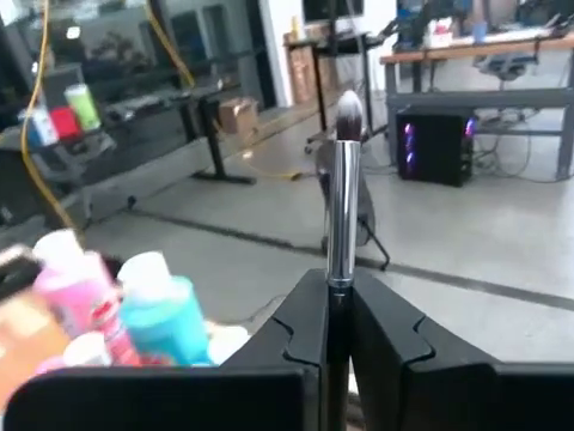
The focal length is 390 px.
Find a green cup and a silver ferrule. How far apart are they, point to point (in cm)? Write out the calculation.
Green cup: at (78, 96), depth: about 201.1 cm
Silver ferrule: at (344, 189), depth: about 9.4 cm
Gap across the image: about 133.5 cm
Depth gap = 201.1 - 9.4 = 191.7 cm
Distance = sqrt(gap across the image^2 + depth gap^2) = sqrt(133.5^2 + 191.7^2) = 233.6 cm
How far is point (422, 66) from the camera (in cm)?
307.3
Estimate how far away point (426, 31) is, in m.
2.624
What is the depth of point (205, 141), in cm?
439.3
